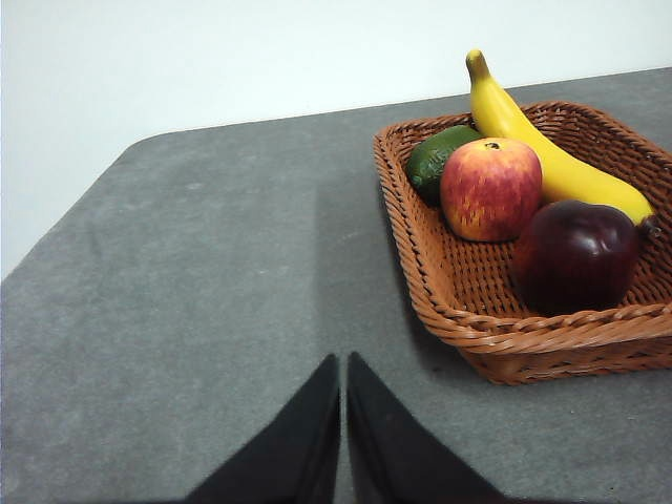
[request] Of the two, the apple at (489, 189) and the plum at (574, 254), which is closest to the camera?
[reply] The plum
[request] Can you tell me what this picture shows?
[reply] A brown wicker basket holding a banana, a red and yellow apple, a dark red round fruit and a dark green fruit sits on a grey surface, with dark gripper fingertips at the bottom edge.
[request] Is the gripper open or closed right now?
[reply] It looks closed.
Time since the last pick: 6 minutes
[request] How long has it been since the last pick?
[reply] 6 minutes
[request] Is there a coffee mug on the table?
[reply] No, there's no coffee mug in view.
